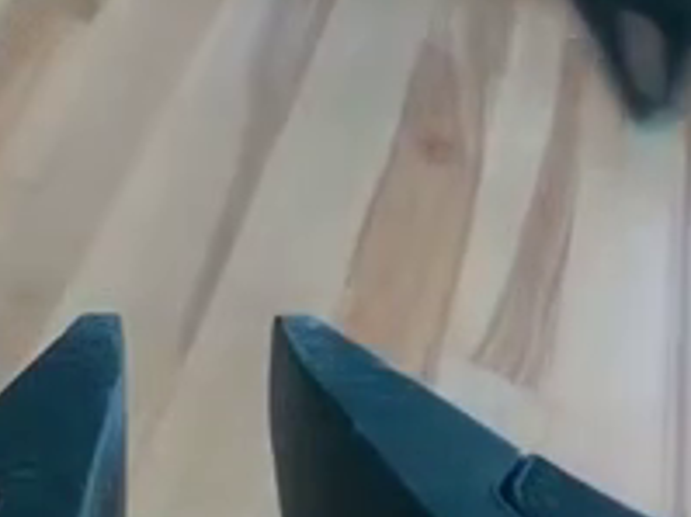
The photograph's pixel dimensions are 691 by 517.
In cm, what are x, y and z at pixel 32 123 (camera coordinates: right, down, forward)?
(-11.5, -5.0, 40.4)

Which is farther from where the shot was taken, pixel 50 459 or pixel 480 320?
pixel 480 320

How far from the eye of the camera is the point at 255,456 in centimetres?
37.1

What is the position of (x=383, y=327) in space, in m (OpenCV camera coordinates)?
(0.012, 0.025, 0.428)

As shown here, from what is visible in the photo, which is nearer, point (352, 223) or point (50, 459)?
point (50, 459)

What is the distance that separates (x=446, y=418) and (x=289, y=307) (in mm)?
327

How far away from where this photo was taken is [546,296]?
18.77 inches

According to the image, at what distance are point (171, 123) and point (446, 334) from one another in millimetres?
131

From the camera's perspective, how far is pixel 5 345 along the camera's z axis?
0.349 meters

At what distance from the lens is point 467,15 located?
567 millimetres

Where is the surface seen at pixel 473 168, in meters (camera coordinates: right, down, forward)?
(0.052, -0.039, 0.503)

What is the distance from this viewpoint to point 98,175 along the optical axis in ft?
1.330

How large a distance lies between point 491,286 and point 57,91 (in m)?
0.186

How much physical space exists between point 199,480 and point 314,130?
0.562 ft

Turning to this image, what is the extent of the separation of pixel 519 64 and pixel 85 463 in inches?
20.07

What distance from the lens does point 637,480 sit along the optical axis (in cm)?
44.2

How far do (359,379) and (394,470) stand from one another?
0.051 ft

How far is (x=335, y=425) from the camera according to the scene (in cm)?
9.0

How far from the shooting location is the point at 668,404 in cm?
47.3

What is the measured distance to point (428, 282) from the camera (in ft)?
1.481
